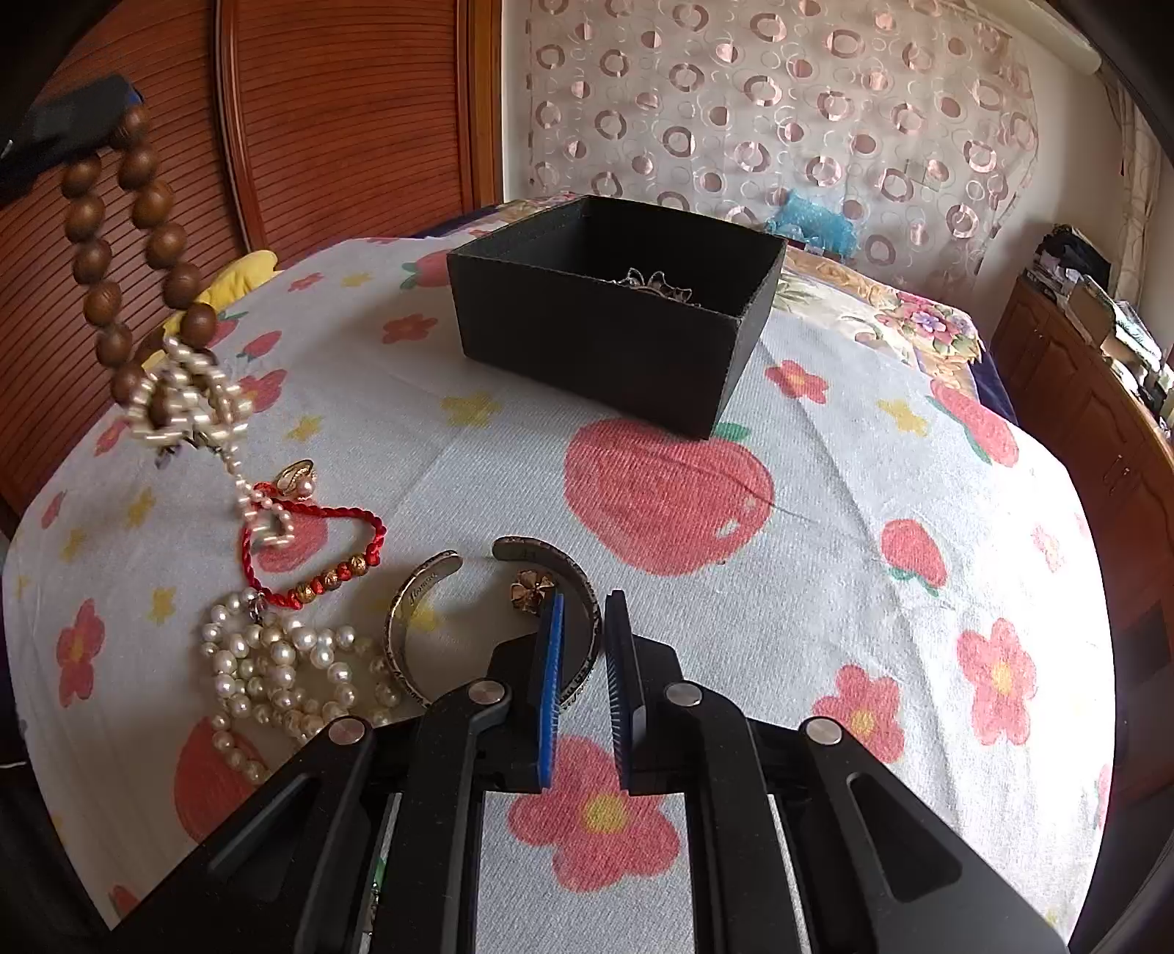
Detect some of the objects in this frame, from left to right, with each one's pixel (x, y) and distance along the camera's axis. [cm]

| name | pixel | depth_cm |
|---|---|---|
| yellow cloth | [249, 272] | 44.5 |
| white pearl necklace | [254, 665] | 10.5 |
| red braided bracelet | [303, 593] | 12.6 |
| black box | [536, 297] | 16.5 |
| silver jewelry | [657, 284] | 23.7 |

